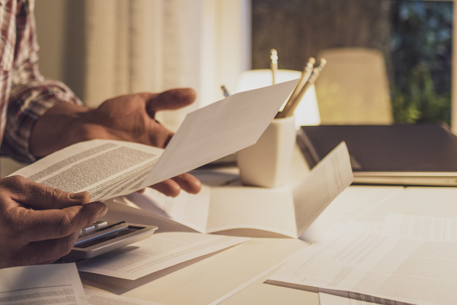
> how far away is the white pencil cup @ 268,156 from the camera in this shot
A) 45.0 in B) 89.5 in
A
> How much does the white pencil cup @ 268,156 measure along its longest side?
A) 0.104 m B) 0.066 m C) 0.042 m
A
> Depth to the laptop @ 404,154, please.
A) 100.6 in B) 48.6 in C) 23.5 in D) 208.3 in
B
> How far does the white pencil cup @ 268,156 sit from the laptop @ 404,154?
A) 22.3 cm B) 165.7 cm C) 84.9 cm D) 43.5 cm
A
